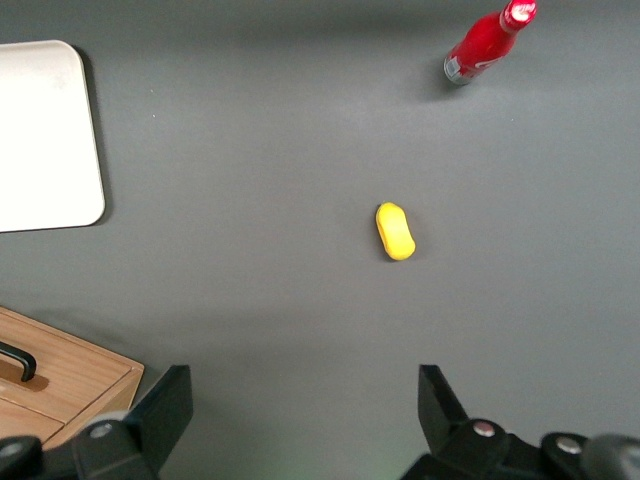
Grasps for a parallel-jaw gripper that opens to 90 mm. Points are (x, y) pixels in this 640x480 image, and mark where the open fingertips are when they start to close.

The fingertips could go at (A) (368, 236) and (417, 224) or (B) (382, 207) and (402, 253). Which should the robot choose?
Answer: A

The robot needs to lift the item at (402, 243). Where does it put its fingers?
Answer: [[373, 238], [411, 223]]

